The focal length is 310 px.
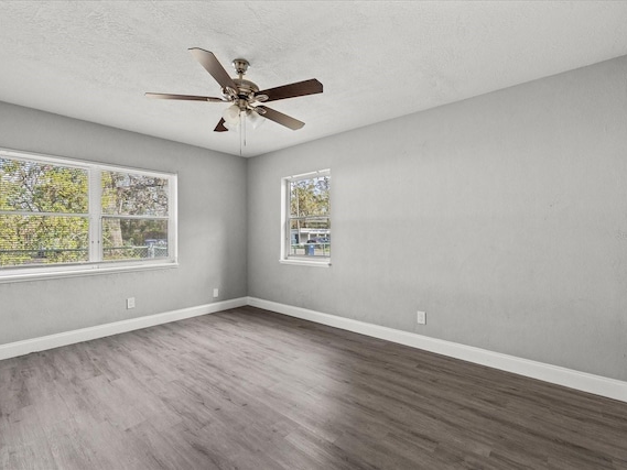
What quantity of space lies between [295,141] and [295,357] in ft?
9.79

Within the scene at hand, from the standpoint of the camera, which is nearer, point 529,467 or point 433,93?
point 529,467

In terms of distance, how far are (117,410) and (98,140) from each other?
3143 mm

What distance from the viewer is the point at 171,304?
4.46m

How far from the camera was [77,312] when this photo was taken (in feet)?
11.7

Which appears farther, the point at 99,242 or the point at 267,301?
the point at 267,301

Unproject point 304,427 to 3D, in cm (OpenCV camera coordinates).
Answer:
(-6, 126, 204)

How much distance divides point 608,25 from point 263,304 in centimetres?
487

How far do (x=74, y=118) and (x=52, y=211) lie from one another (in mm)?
1125

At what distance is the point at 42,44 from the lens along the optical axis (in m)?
2.19

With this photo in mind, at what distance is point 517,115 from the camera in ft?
9.49

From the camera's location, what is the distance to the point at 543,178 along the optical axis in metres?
2.76

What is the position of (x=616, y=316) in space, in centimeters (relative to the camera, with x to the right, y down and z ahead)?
(233, 63, 246)

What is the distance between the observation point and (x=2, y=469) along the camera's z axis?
5.34 ft

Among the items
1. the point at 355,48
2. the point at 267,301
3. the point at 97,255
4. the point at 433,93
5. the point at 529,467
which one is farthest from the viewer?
the point at 267,301

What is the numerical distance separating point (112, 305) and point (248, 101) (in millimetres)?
3181

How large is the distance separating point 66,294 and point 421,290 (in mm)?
4040

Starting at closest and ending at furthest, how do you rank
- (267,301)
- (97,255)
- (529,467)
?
(529,467)
(97,255)
(267,301)

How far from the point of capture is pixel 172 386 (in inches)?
101

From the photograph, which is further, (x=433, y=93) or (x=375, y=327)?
(x=375, y=327)

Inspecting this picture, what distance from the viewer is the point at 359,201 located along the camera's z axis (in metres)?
4.05

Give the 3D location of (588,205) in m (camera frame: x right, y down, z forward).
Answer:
(2.22, -0.24, 2.57)

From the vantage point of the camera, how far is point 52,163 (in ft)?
11.4
